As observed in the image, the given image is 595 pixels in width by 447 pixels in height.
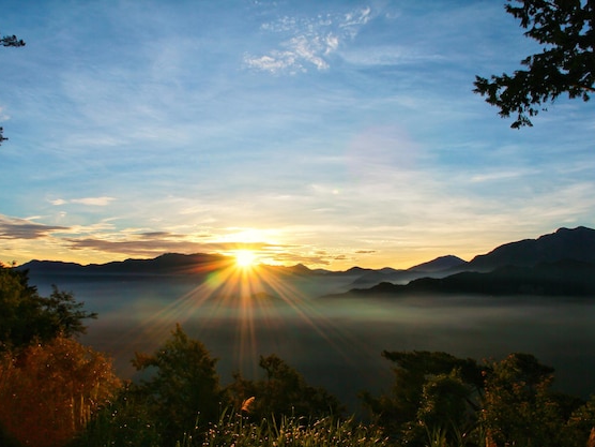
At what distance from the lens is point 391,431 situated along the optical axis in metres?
41.9

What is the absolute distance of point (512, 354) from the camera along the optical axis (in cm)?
3780

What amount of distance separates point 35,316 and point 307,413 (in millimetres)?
24900

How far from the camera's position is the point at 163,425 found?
12.8 m

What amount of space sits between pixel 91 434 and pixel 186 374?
34.0m

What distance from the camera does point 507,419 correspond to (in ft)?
88.1

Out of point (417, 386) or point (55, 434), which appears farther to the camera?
point (417, 386)

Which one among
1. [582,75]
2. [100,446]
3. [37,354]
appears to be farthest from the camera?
[582,75]

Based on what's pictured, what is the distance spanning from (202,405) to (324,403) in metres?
12.0

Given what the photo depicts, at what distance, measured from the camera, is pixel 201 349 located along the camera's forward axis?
45.6 metres

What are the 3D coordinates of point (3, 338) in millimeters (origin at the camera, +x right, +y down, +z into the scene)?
(-19947, 7770, 33176)

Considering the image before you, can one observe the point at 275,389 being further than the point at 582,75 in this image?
Yes

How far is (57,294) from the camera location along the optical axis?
4176 cm

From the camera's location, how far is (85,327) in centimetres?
4162

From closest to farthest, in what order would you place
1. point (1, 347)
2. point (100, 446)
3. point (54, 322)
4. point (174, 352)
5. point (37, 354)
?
point (100, 446), point (37, 354), point (1, 347), point (54, 322), point (174, 352)

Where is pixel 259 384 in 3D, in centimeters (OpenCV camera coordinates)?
(-387, 1631, 5019)

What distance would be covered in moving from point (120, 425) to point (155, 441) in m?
1.15

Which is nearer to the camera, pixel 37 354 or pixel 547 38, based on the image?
pixel 37 354

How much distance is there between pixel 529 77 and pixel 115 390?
2000 centimetres

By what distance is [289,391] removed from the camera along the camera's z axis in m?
47.5

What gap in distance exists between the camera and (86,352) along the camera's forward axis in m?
16.7

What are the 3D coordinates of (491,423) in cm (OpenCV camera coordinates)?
(1014, 1045, 2603)

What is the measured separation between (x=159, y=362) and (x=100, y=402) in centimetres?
3331
